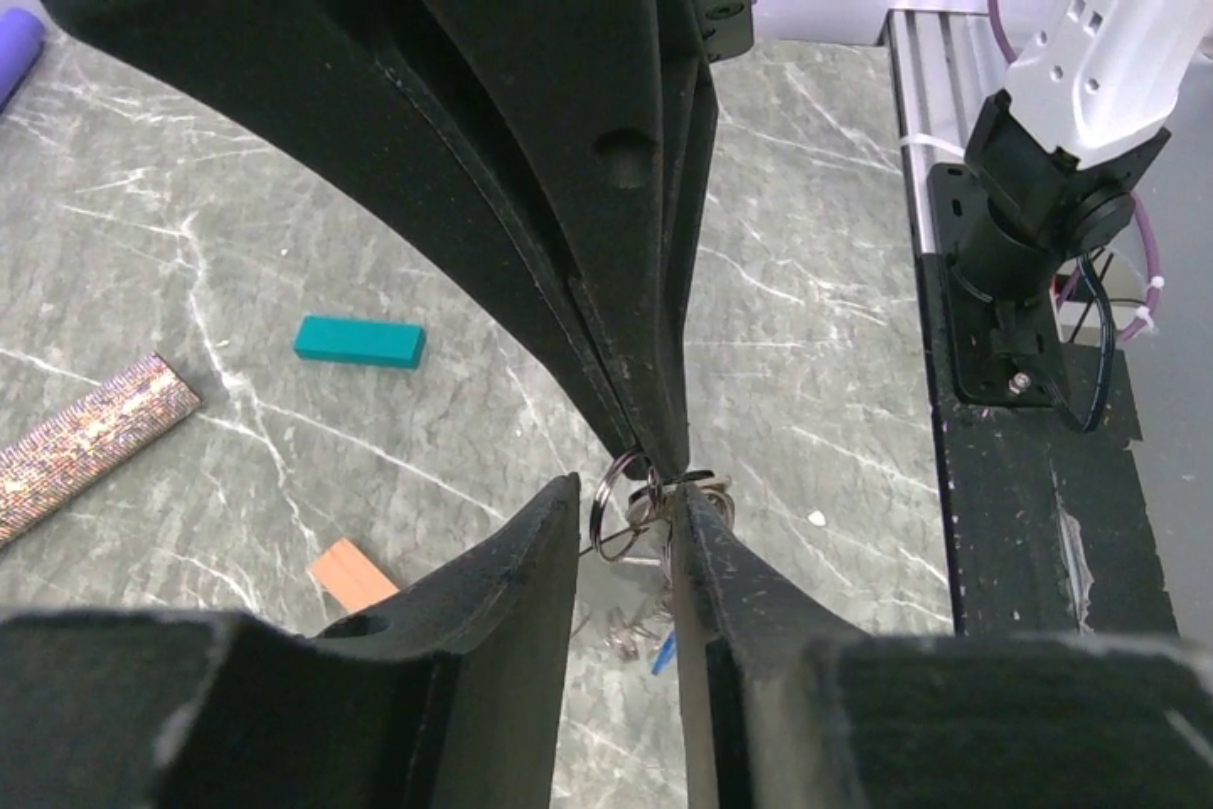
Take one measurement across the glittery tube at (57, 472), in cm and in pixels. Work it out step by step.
True size ≈ 3.9 cm
Endpoints: (30, 434), (74, 496)
Apparent size = √((74 - 30)² + (496 - 434)²) = 76 px
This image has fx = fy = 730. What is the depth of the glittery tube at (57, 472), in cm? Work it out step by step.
Distance from the camera = focal length × true size / apparent size = 730 × 3.9 / 76 = 37.5 cm
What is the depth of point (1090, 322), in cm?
47.8
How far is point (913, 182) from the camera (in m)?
0.537
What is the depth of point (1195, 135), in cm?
56.8
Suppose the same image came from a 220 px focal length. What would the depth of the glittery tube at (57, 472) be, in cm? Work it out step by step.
Distance from the camera = focal length × true size / apparent size = 220 × 3.9 / 76 = 11.3 cm
